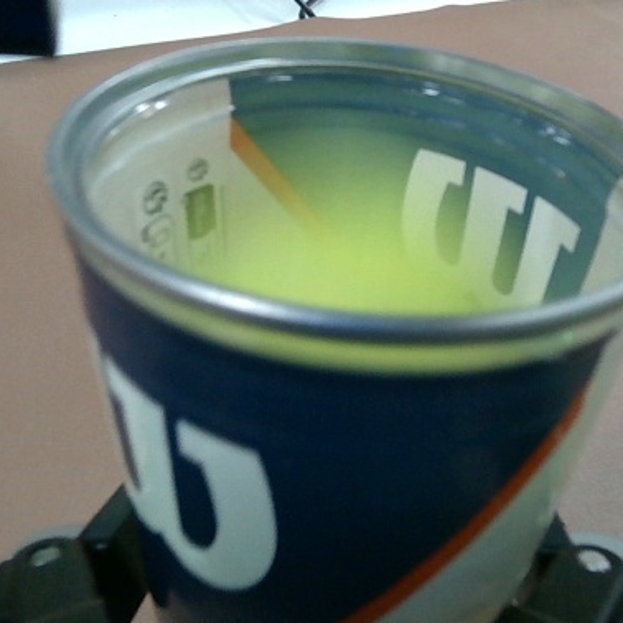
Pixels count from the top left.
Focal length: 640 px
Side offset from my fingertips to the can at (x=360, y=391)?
right: 0.8cm
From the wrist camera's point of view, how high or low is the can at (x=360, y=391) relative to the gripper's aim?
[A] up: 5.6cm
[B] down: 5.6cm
A
